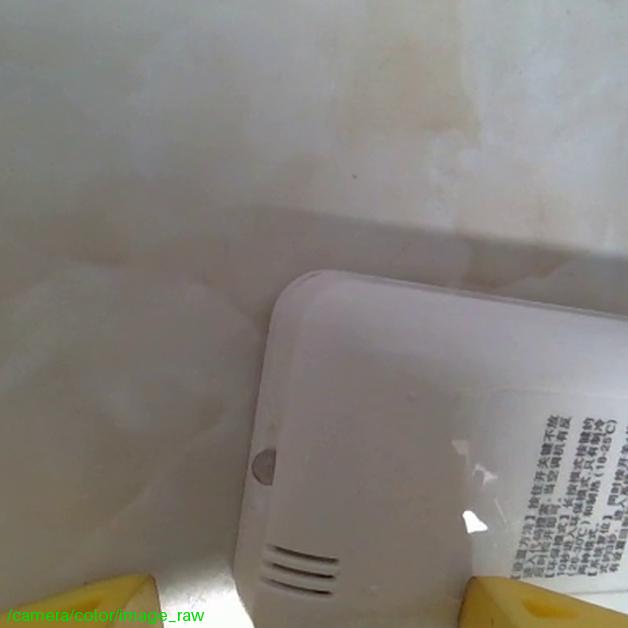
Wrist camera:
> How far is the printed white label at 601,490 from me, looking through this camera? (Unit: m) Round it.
Approximately 0.10 m.
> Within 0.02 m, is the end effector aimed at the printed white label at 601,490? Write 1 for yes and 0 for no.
0
